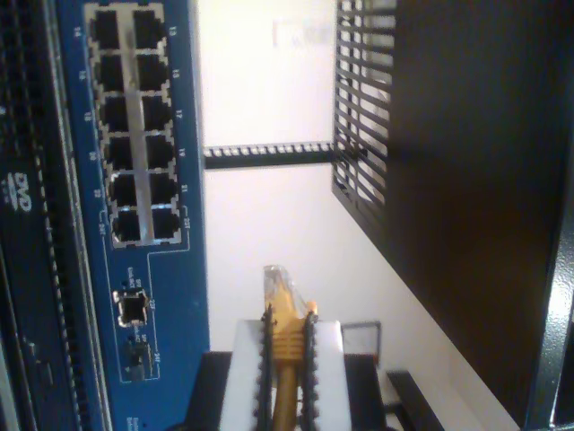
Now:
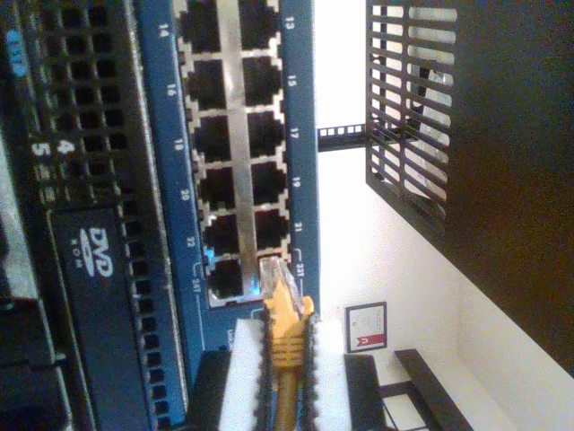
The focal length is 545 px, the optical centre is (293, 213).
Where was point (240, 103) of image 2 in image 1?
[135, 88]
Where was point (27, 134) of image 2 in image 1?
out of view
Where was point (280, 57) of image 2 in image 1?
[166, 57]
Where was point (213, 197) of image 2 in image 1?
[116, 160]
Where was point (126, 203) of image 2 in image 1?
[42, 155]
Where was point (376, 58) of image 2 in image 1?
[344, 79]
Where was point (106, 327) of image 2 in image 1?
[25, 251]
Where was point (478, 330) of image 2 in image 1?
hidden
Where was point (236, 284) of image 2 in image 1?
[134, 229]
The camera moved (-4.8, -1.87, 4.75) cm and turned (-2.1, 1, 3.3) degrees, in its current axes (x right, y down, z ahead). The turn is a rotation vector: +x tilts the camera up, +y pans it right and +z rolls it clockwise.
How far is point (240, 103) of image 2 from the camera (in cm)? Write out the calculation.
Match in image 1: (135, 88)
Lens distortion: small
Without the rotation = (135, 88) rotated by (2.1, -1, -3.3) degrees = (116, 76)
Disparity in x = 116 - 240 = -124 px
Pixels from centre = 116 - 293 = -177 px
Depth = (focal length · move right - pixels from centre · move ahead) / disparity = (545 · (-4.8) - (-177) · 4.75) / (-124) = (-2616 - (-840.75)) / (-124) = -1775.25 / (-124) = 14.3 cm
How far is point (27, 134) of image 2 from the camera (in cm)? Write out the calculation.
Match in image 1: out of view, so can't triangulate
Estimated depth ≈ 12.7 cm
